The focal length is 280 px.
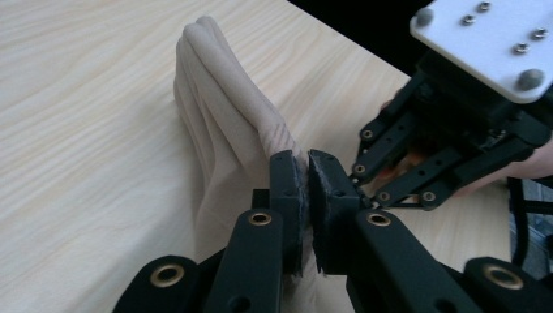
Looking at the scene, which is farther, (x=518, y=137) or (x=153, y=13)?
(x=153, y=13)

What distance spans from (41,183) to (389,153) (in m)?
0.199

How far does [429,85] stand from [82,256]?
0.688 ft

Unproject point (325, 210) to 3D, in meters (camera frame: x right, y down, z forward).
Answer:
(0.014, 0.015, 0.079)

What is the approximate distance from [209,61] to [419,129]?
12.6 centimetres

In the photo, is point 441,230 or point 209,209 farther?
point 441,230

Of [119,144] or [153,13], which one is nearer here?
[119,144]

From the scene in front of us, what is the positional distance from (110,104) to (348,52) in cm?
26.5

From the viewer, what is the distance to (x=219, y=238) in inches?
6.35

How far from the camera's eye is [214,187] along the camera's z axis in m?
0.152

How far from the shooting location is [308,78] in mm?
288

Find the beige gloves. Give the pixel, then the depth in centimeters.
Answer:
[224,141], 14.9 centimeters

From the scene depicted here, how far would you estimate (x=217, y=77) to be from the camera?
0.146 meters

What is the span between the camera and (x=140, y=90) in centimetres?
21.5

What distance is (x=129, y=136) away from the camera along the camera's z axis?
0.191m

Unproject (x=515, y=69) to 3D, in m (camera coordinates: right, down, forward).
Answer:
(0.091, -0.033, 0.106)

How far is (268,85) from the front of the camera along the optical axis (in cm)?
26.4

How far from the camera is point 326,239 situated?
0.079m
